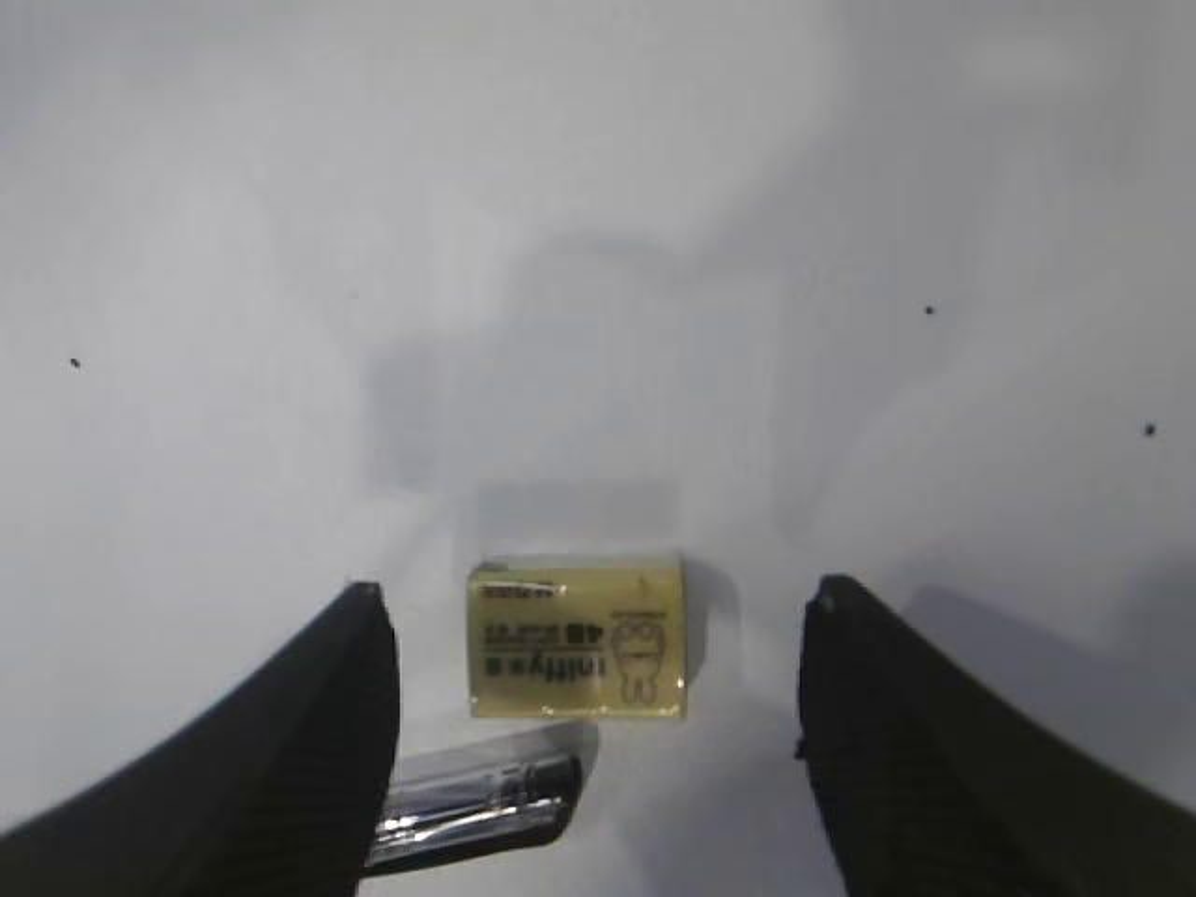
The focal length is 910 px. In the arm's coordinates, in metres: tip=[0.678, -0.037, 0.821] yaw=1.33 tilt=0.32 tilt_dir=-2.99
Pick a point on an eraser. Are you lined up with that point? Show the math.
Eraser: pixel (576, 638)
Spot straight below the gripper: (602, 578)
Error right in the picture: about -0.004 m
Error up in the picture: about -0.009 m
Picture right, in the arm's axes = (cos(yaw), sin(yaw)) = (cos(1.33), sin(1.33)) = (0.238, 0.971)
Picture up, in the arm's axes = (-sin(yaw), cos(yaw)) = (-0.971, 0.238)
Move = error right * picture right + error up * picture up = -0.004 * (0.238, 0.971) + (-0.009) * (-0.971, 0.238) = (0.008, -0.006) m
Goal = tip + move = (0.678, -0.037) + (0.008, -0.006) = (0.686, -0.043) m
Distance to move = sqrt(0.008^2 + (-0.006)^2) = 0.010 m
Lined up (within 0.02 m)? 0.010 < 0.02, so yes
